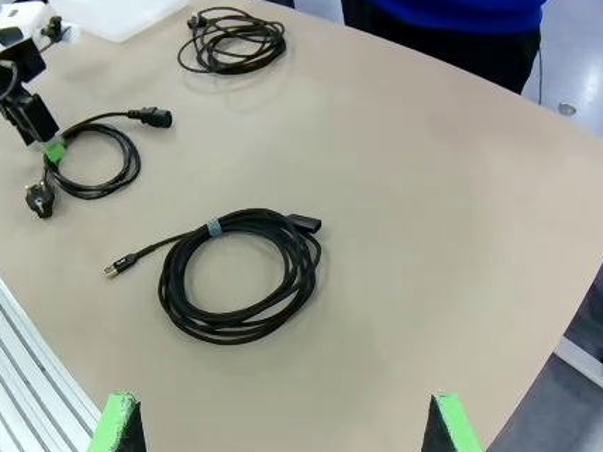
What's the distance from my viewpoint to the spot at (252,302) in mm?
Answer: 462
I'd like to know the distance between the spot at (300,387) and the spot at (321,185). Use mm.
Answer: 225
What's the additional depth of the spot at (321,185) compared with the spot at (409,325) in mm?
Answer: 113
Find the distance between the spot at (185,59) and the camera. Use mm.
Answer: 742
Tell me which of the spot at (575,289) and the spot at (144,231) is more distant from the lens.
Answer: spot at (144,231)
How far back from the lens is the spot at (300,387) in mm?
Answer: 407
